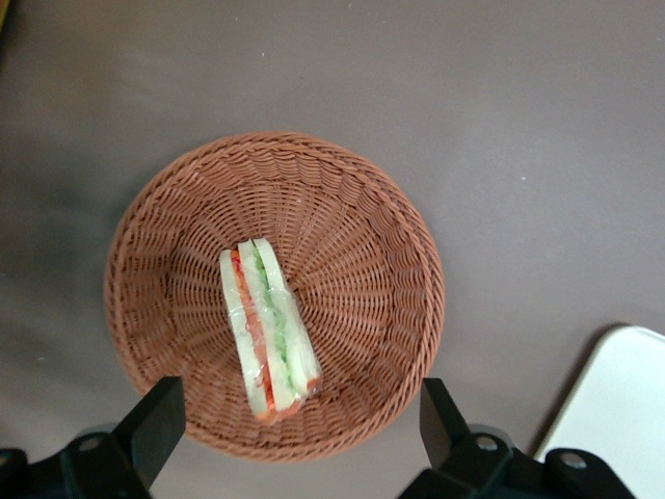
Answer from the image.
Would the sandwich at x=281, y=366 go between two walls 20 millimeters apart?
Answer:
nope
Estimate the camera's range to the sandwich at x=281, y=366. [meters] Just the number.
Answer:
0.29
